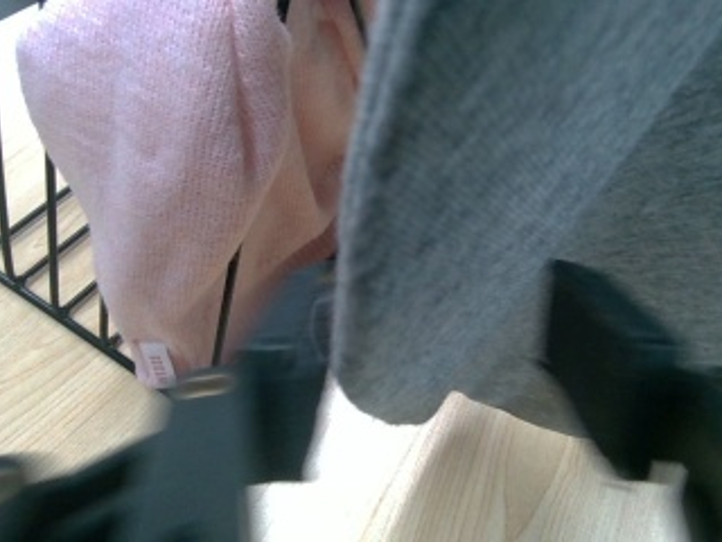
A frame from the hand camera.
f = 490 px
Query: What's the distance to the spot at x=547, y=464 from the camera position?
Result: About 0.22 m from the camera.
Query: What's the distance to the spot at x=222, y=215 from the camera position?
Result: About 0.14 m from the camera.
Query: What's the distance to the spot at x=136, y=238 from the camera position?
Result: About 0.15 m from the camera.
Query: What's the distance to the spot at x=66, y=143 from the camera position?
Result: About 0.14 m from the camera.
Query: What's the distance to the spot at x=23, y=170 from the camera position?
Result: About 0.30 m from the camera.
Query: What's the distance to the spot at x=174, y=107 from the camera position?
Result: About 0.12 m from the camera.
